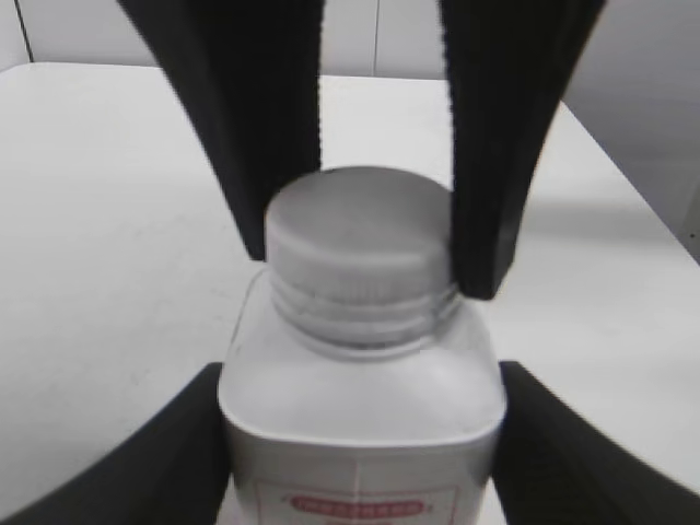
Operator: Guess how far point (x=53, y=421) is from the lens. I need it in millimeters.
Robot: It's about 206 millimeters away.
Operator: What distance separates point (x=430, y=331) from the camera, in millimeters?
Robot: Approximately 96 millimeters.
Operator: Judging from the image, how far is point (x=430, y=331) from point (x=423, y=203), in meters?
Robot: Best guess: 0.023 meters.
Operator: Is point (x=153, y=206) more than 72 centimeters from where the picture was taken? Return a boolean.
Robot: false
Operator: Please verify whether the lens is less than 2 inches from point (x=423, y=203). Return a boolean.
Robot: false
